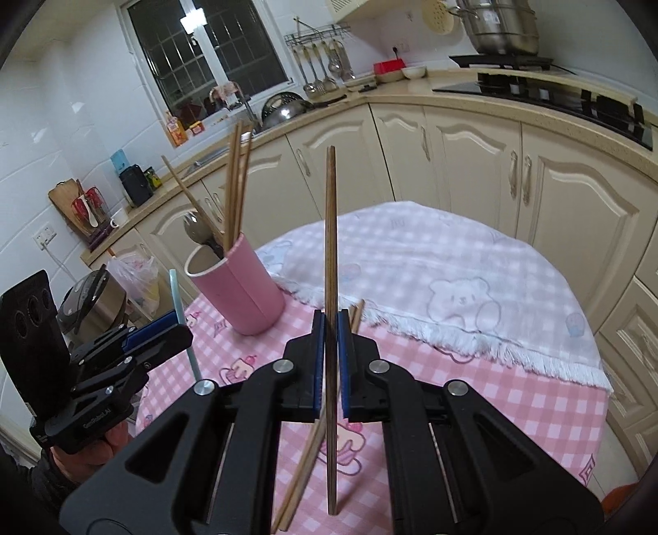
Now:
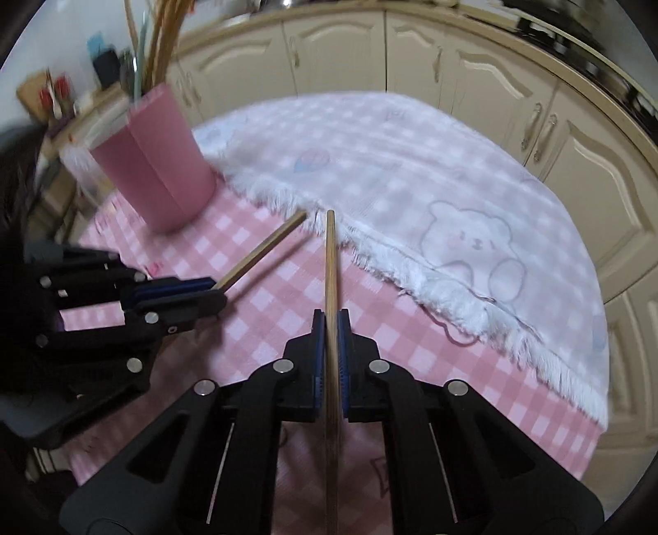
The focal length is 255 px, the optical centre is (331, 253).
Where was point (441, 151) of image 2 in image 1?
[433, 243]
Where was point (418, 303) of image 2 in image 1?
[431, 346]
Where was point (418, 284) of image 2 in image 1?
[428, 334]
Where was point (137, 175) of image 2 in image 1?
[234, 297]
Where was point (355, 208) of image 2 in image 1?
[383, 300]
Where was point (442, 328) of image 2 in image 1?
[449, 356]
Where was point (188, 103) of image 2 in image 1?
[218, 220]
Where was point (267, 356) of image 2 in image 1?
hidden
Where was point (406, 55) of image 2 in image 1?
[398, 142]
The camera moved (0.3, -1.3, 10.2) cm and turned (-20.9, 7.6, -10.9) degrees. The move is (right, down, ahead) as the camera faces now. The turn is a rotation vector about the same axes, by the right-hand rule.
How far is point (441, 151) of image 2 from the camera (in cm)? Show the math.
In image 1: (433, 243)
Lens distortion: too large to triangulate
Estimated depth ≈ 19.7 cm
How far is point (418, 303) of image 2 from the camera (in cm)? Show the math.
In image 1: (431, 346)
Lens distortion: too large to triangulate
Estimated depth ≈ 13.8 cm
